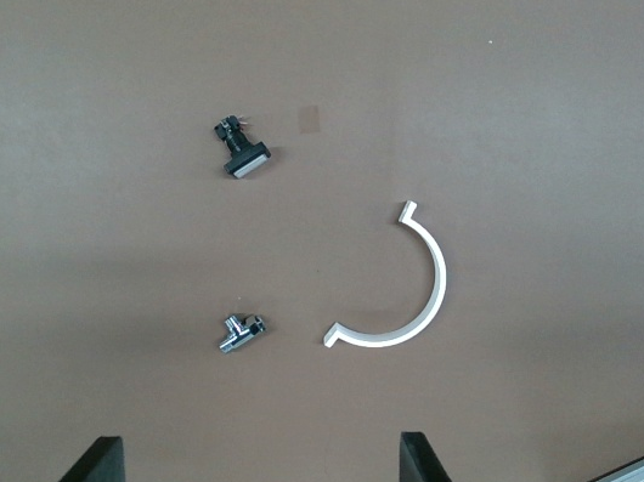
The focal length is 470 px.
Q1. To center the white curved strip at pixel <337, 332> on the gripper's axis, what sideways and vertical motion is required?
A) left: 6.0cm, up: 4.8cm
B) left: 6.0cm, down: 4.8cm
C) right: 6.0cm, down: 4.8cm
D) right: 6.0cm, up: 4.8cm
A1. C

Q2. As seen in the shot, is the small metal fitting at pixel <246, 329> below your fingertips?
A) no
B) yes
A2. A

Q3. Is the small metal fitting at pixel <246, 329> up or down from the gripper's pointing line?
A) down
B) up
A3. A

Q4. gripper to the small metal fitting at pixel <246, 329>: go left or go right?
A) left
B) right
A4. A

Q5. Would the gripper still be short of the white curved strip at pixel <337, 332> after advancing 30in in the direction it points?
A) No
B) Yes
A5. A

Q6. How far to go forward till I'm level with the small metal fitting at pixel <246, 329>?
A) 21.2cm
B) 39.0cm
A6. B

